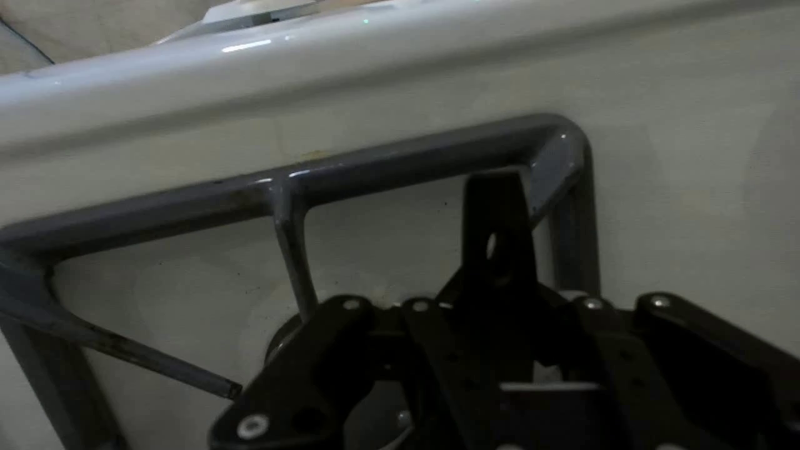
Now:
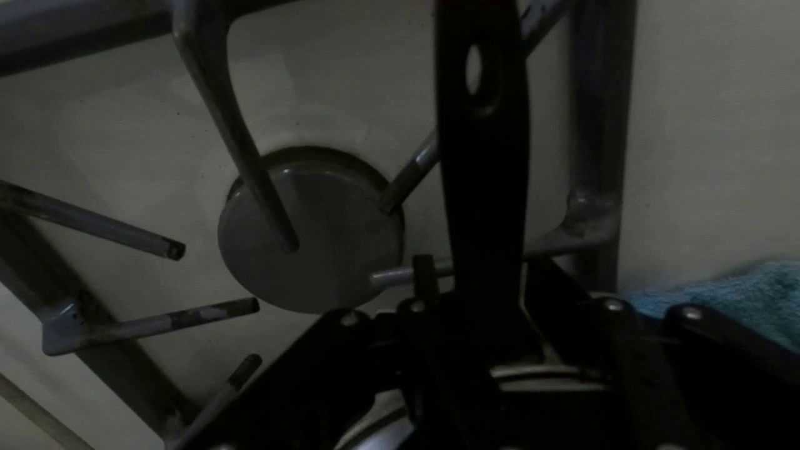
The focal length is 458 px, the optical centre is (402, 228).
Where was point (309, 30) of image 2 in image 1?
[356, 215]
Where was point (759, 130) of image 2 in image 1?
[700, 289]
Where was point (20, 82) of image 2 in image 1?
[120, 250]
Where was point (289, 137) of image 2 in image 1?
[330, 293]
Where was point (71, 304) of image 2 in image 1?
[109, 448]
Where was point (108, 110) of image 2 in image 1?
[184, 272]
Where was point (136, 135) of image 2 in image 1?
[202, 292]
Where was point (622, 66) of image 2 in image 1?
[590, 242]
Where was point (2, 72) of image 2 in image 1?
[116, 243]
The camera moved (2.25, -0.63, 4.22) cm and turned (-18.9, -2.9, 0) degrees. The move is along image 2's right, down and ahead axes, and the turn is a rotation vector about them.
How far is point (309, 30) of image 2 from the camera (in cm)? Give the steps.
Match in image 1: (356, 215)
Lens distortion: small
Corrected for the turn = (356, 215) rotated by (18.9, 2.9, 0) degrees = (377, 57)
Shift in x = 377 - 309 = 68 px
Pixels from centre = 377 - 402 = -25 px
Depth = (focal length × move right - pixels from centre × move ahead) / shift = (458 × 2.25 - (-25) × 4.22) / 68 = (1030.5 - (-105.5)) / 68 = 1136 / 68 = 16.7 cm
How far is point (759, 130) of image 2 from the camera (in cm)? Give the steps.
Match in image 1: (700, 289)
Lens distortion: small
Corrected for the turn = (700, 289) rotated by (18.9, 2.9, 0) degrees = (738, 136)
Shift in x = 738 - 759 = -21 px
Pixels from centre = 738 - 402 = 336 px
Depth = (focal length × move right - pixels from centre × move ahead) / shift = (458 × 2.25 - 336 × 4.22) / (-21) = (1030.5 - 1417.92) / (-21) = -387.42 / (-21) = 18.4 cm
